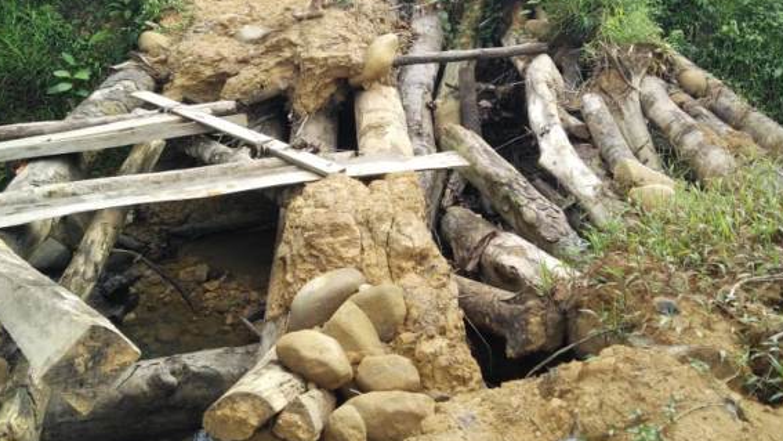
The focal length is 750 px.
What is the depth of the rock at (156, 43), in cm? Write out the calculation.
Edge pixels: (137, 43), (170, 43)
Physical span ≈ 26.1 cm
Span in the image = 170 − 137 = 33 px
Distance from the camera = focal length × physical span / span in the image = 750 × 26.1 / 33 = 593.2 cm
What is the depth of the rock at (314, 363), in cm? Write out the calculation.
Edge pixels: (280, 338), (353, 378)
Physical span ≈ 28.2 cm
Span in the image = √((353 − 280)² + (378 − 338)²) = 83 px
Distance from the camera = focal length × physical span / span in the image = 750 × 28.2 / 83 = 254.8 cm
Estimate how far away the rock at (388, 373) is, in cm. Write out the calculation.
Edge pixels: (354, 375), (420, 376)
Physical span ≈ 23.4 cm
Span in the image = √((420 − 354)² + (376 − 375)²) = 66 px
Distance from the camera = focal length × physical span / span in the image = 750 × 23.4 / 66 = 265.9 cm
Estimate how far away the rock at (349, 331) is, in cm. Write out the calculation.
Edge pixels: (339, 307), (383, 353)
Physical span ≈ 23.5 cm
Span in the image = √((383 − 339)² + (353 − 307)²) = 64 px
Distance from the camera = focal length × physical span / span in the image = 750 × 23.5 / 64 = 275.4 cm
